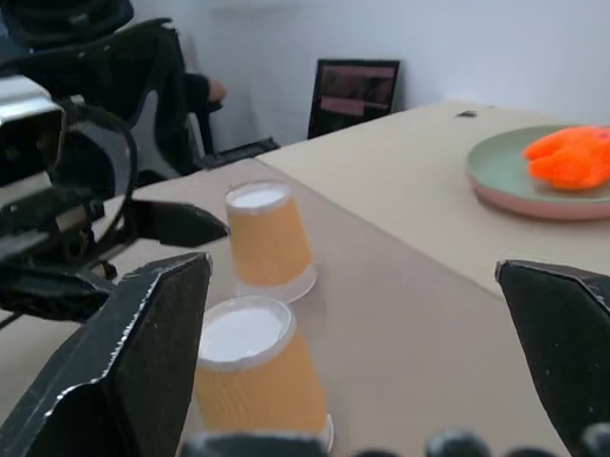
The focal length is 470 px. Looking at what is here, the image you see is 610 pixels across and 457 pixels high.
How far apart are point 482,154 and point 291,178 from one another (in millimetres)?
252

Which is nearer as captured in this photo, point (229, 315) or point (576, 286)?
point (576, 286)

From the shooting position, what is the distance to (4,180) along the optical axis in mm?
245

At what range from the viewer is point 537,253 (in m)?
0.39

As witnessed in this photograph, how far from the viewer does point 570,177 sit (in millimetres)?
434

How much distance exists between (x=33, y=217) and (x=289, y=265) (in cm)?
17.9

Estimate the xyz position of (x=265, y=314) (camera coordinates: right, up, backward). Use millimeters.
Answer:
(-20, -44, -239)

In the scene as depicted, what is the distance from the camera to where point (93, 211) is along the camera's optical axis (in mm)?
287

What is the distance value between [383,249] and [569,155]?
201 mm

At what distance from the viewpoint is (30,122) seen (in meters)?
0.24

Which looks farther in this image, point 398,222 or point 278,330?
point 398,222

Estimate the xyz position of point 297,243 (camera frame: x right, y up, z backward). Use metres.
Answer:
(-0.006, -0.012, -0.372)

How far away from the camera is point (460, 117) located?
0.78 m

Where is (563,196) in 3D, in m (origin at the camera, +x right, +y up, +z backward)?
(0.250, 0.031, -0.447)

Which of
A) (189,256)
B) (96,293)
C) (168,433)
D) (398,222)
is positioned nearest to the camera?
(168,433)

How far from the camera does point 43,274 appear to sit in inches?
9.39

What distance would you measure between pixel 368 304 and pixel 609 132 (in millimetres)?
300

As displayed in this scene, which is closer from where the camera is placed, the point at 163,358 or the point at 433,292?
the point at 163,358

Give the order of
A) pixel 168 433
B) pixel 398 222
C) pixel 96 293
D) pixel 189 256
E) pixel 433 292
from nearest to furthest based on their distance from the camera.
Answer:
1. pixel 168 433
2. pixel 189 256
3. pixel 96 293
4. pixel 433 292
5. pixel 398 222

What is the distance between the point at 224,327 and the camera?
23.2 cm

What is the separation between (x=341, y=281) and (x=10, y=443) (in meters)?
0.35

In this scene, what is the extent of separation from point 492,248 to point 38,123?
35.4 centimetres

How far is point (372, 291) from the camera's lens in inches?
15.08
